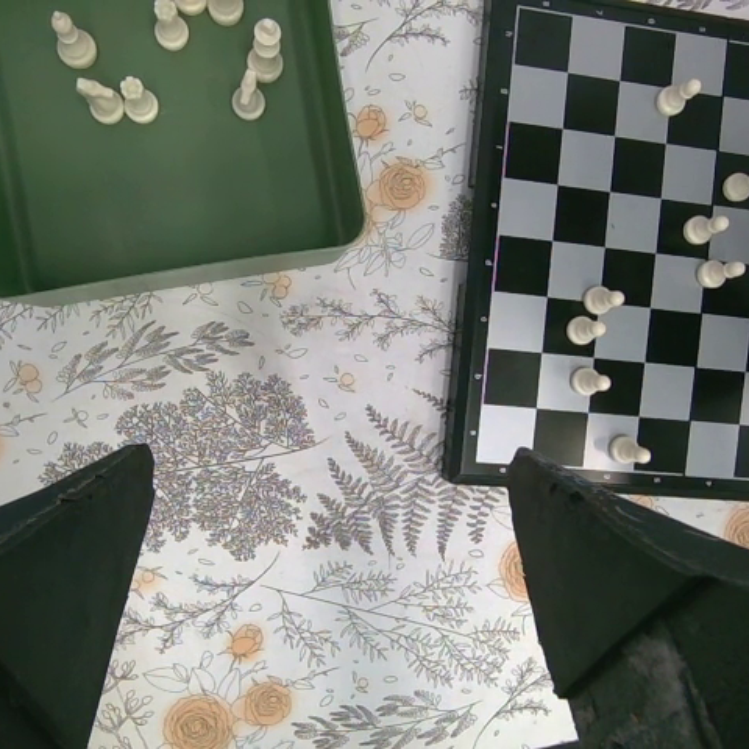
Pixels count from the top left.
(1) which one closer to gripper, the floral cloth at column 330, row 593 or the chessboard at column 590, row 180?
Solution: The floral cloth
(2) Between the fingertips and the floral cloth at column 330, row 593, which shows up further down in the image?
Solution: The floral cloth at column 330, row 593
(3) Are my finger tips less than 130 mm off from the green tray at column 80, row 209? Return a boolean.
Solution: False
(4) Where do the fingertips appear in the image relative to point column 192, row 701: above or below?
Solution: Above
